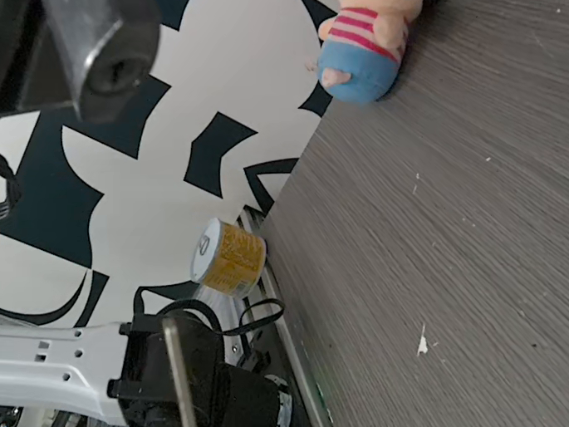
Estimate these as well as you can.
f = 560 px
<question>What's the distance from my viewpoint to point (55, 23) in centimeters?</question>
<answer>I'd estimate 9.8 cm.</answer>
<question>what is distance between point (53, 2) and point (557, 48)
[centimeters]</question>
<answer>Just about 37.0 cm.</answer>
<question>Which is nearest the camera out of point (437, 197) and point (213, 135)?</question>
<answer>Looks like point (437, 197).</answer>
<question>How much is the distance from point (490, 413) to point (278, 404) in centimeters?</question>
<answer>Just about 19.4 cm.</answer>
